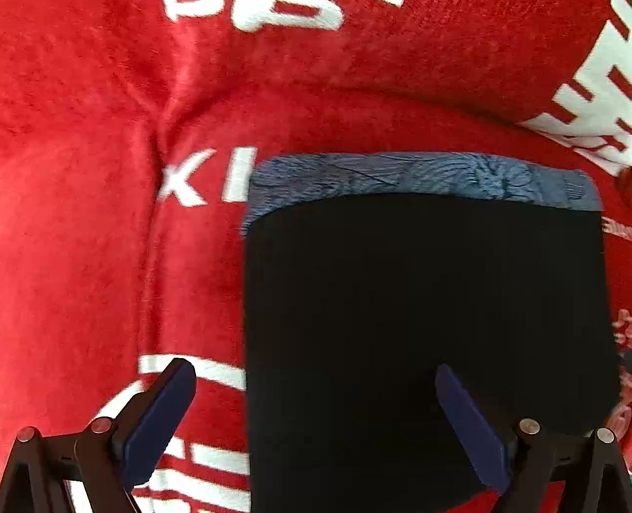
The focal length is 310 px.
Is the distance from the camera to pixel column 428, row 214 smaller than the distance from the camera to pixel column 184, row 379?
nope
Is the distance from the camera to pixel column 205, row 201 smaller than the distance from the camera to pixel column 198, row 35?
nope
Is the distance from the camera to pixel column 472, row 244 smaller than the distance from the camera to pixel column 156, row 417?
nope
